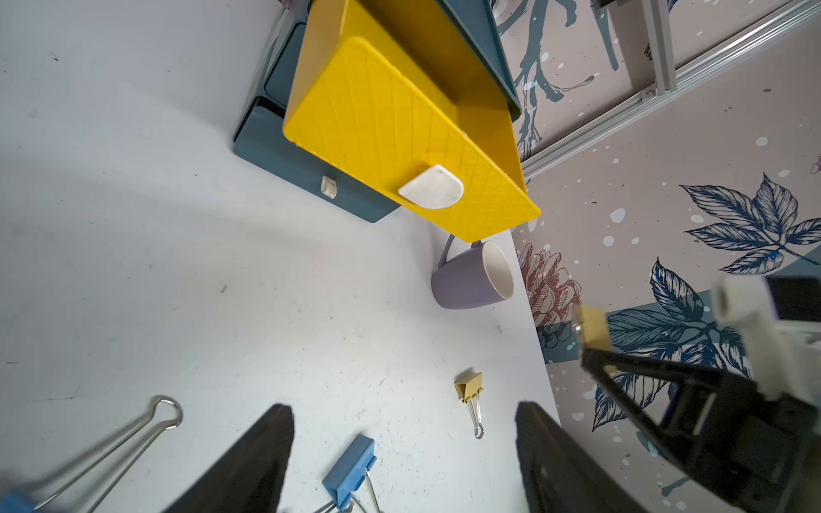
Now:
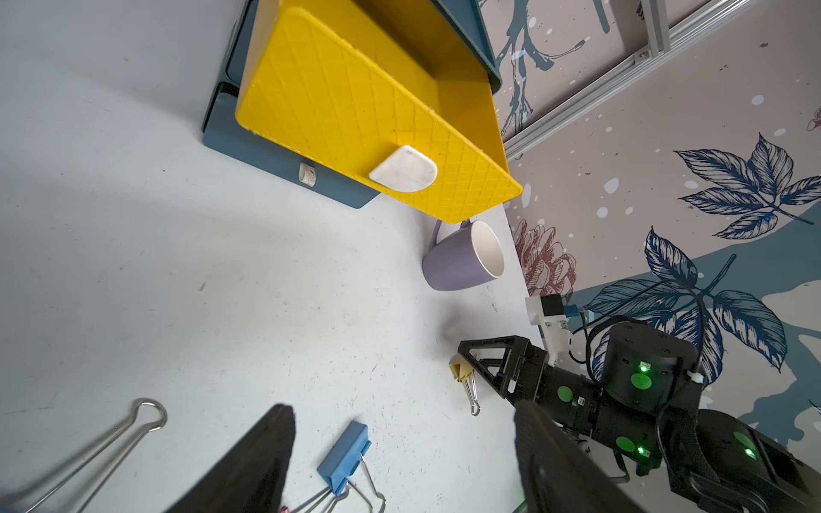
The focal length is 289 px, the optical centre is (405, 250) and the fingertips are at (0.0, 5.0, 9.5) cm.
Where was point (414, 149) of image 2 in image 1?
[445, 168]
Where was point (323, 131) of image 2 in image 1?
[361, 147]
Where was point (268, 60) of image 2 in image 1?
[323, 81]
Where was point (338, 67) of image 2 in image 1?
[385, 90]
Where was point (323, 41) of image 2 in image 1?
[376, 67]
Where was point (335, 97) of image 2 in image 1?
[377, 117]
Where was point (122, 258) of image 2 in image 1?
[152, 257]
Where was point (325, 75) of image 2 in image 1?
[372, 97]
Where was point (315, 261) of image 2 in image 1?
[331, 271]
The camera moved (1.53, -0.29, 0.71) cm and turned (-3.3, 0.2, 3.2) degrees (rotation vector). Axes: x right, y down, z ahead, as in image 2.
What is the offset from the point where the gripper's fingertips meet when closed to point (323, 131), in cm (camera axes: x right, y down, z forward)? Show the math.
In image 1: (361, 147)
Lens distortion: small
Without the rotation = (361, 147) rotated by (3.3, -0.2, -3.2) degrees = (353, 131)
Parallax in x = 353 - 323 = 30 px
Pixels from centre = 353 - 405 = -52 px
Depth = (focal length * move right - pixels from centre * move ahead) / parallax = (289 * 1.53 - (-52) * 0.71) / 30 = (442.17 - (-36.92)) / 30 = 479.09 / 30 = 16.0 cm
Right of the camera ≈ -4.5 cm
Down from the camera ≈ -6.2 cm
Offset = (right, down, depth) - fingertips = (-4.5, -6.2, 16.0) - (0.0, 5.0, 9.5) = (-4.5, -11.2, 6.5) cm
Is that point where the fingertips would close? no
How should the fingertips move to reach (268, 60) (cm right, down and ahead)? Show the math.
In image 1: (323, 81)
Lens distortion: small
Without the rotation = (323, 81) rotated by (3.3, -0.2, -3.2) degrees = (309, 63)
Parallax in x = 309 - 268 = 41 px
Pixels from centre = 309 - 405 = -96 px
Depth = (focal length * move right - pixels from centre * move ahead) / parallax = (289 * 1.53 - (-96) * 0.71) / 41 = (442.17 - (-68.16)) / 41 = 510.33 / 41 = 12.4 cm
Right of the camera ≈ -5.9 cm
Down from the camera ≈ -7.7 cm
Offset = (right, down, depth) - fingertips = (-5.9, -7.7, 12.4) - (0.0, 5.0, 9.5) = (-5.9, -12.7, 2.9) cm
Is that point where the fingertips would close? no
